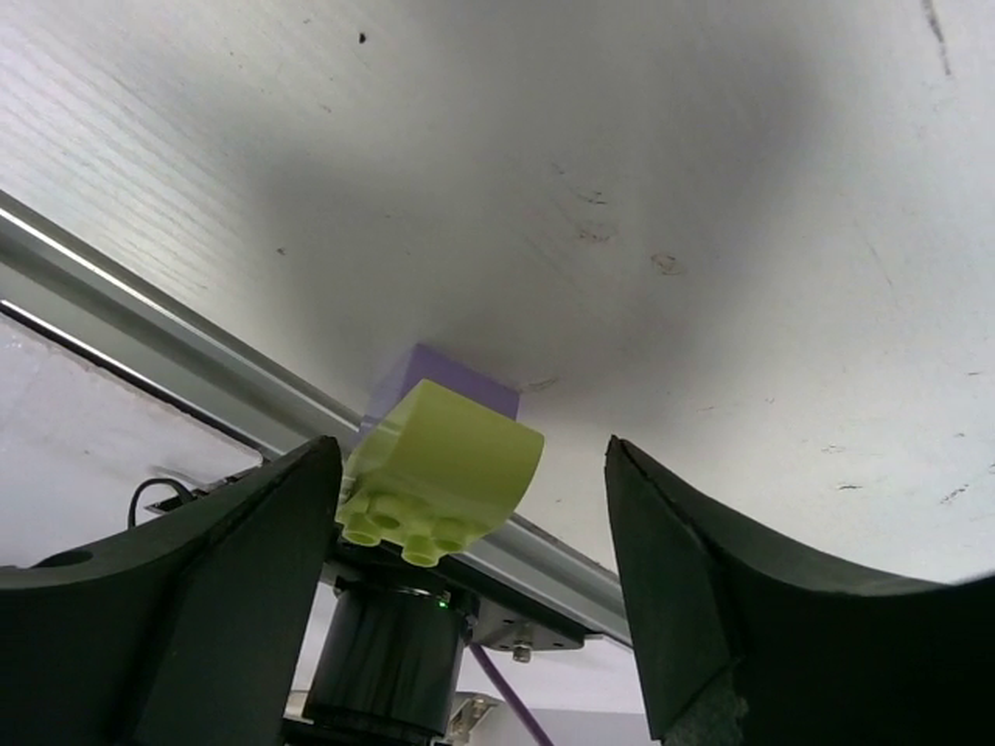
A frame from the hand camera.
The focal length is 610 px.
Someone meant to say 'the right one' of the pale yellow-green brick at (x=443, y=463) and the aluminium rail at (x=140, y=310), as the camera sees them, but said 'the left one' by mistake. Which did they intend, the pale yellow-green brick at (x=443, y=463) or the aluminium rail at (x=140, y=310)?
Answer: The pale yellow-green brick.
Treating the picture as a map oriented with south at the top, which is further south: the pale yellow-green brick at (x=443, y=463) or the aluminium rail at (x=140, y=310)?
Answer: The aluminium rail.
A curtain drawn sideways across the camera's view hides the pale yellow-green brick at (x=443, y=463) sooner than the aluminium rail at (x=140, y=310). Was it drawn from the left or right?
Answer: Right.
